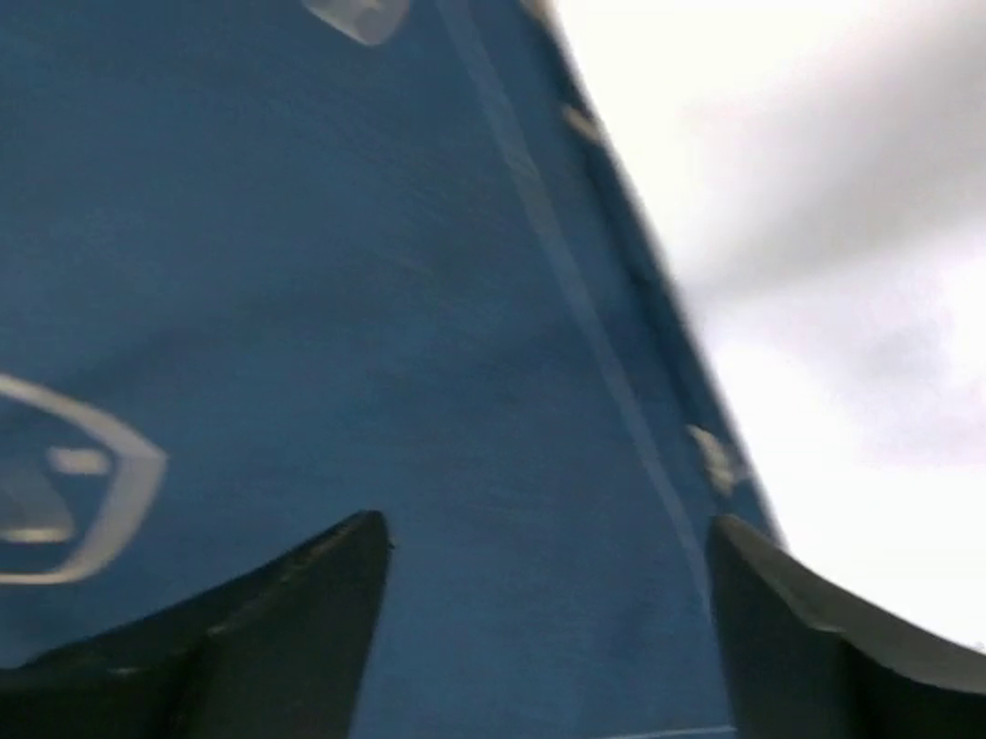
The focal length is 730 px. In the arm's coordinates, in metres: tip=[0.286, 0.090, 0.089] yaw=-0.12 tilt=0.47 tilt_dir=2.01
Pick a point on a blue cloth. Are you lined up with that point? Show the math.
Blue cloth: at (328, 266)
Where the gripper would land: (623, 387)
Offset right in the image ≈ -0.091 m
Offset up in the image ≈ 0.031 m
Image right, in the arm's axes = (cos(yaw), sin(yaw)) = (cos(-0.12), sin(-0.12)) = (0.993, -0.120)
Image up, in the arm's axes = (-sin(yaw), cos(yaw)) = (0.120, 0.993)
Move = offset right * image right + offset up * image up = -0.091 * (0.993, -0.120) + 0.031 * (0.120, 0.993) = (-0.087, 0.042) m
New position = tip + move = (0.286, 0.090) + (-0.087, 0.042) = (0.199, 0.132) m
Distance to move = sqrt((-0.087)^2 + 0.042^2) = 0.097 m
Lined up (within 0.02 m)? 0.097 >= 0.02, so no
